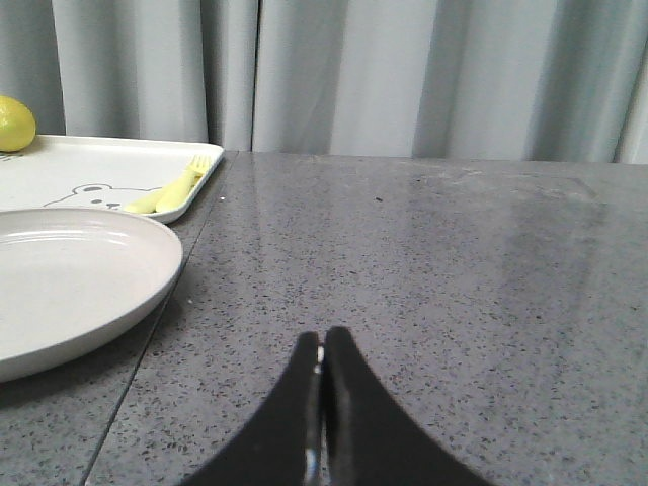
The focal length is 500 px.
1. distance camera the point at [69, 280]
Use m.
0.335
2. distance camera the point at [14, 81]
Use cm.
67.2
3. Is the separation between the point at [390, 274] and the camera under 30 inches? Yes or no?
yes
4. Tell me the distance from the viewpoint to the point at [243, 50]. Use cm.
65.0
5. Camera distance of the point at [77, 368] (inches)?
10.1
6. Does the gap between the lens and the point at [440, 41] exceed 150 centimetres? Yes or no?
no
